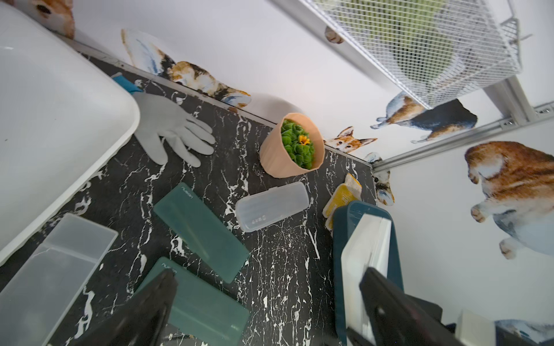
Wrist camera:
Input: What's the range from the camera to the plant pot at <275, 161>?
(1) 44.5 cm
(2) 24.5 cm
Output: (1)
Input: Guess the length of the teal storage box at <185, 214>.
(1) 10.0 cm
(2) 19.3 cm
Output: (2)
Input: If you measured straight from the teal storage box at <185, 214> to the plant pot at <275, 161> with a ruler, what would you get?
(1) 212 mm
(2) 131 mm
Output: (1)
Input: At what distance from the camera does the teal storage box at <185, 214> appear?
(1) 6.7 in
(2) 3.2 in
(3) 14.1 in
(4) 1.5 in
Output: (3)
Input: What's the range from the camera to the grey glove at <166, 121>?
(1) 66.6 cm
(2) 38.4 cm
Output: (2)
